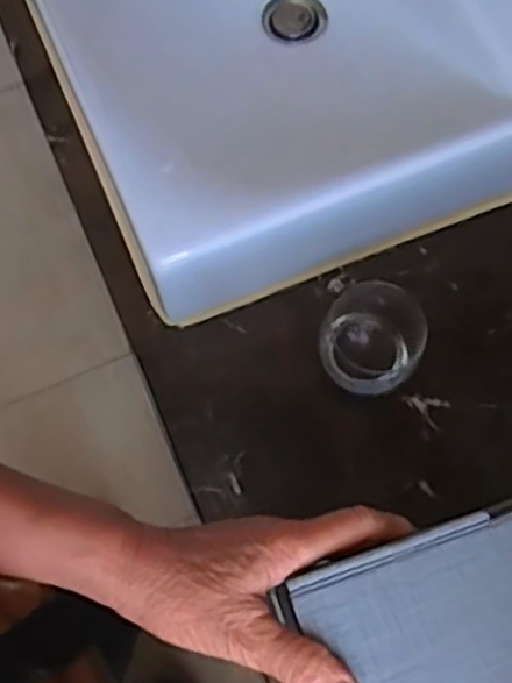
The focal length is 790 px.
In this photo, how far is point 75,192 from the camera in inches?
28.08

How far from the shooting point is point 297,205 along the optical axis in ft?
1.871

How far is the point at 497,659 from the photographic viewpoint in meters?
0.378

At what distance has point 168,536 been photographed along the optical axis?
39.8 cm

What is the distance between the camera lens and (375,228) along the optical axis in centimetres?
67.1

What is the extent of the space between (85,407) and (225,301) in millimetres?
695

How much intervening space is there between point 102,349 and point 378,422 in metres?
0.740

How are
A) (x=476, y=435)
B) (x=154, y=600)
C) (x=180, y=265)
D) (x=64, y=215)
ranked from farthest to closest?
(x=64, y=215) > (x=476, y=435) > (x=180, y=265) > (x=154, y=600)

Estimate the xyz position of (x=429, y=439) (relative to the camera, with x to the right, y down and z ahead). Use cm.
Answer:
(14.3, 8.0, 66.0)

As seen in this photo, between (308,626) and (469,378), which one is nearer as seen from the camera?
(308,626)

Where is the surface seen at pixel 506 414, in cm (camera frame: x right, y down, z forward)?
(20.7, 6.0, 66.5)

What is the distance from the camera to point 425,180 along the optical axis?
0.618 metres

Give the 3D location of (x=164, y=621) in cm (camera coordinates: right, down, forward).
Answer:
(-4.3, 13.1, 37.3)

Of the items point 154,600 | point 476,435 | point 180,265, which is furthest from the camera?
point 476,435

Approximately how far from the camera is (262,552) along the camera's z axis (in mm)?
389

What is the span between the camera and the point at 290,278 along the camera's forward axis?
679mm

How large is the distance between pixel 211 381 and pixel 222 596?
0.999 feet

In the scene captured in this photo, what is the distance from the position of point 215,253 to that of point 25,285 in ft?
2.870

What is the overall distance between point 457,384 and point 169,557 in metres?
0.366

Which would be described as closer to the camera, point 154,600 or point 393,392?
point 154,600

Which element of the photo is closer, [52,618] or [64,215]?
[52,618]

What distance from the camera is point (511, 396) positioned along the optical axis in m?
0.671

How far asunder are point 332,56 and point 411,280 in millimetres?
231
